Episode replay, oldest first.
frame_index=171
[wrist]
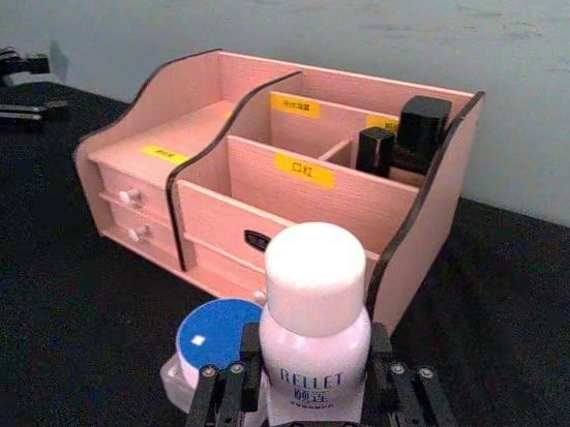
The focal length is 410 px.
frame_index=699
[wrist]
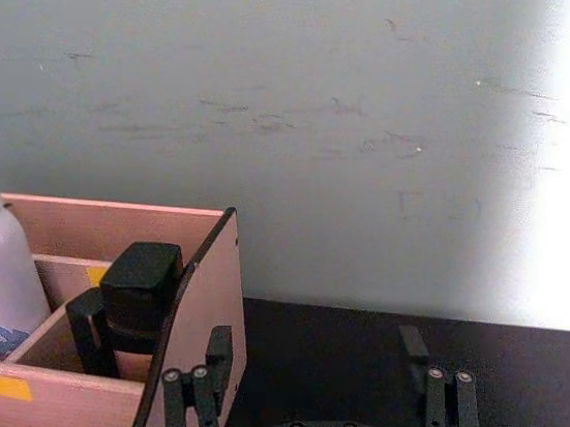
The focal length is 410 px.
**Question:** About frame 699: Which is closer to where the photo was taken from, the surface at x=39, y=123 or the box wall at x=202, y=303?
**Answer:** the box wall at x=202, y=303

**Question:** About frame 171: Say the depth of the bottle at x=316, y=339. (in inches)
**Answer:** 5.2 inches

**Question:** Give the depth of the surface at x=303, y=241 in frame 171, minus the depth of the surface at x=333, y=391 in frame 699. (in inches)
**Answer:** -6.6 inches

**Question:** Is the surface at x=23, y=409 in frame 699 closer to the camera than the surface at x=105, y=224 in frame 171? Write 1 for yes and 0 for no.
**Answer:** 1

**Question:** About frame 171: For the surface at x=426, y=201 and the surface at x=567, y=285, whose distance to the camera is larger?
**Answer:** the surface at x=567, y=285

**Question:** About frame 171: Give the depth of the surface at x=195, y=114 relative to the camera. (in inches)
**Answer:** 16.9 inches

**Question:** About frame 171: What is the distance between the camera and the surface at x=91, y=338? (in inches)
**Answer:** 11.5 inches

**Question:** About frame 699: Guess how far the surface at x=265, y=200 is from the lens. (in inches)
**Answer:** 14.3 inches

